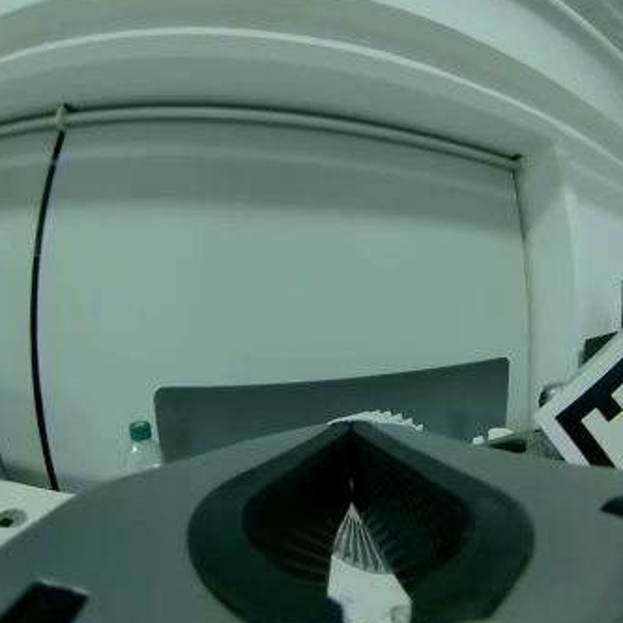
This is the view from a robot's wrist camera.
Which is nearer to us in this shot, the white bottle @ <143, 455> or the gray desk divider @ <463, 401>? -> The white bottle.
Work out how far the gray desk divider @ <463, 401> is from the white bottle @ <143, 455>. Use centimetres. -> 64.6 cm.
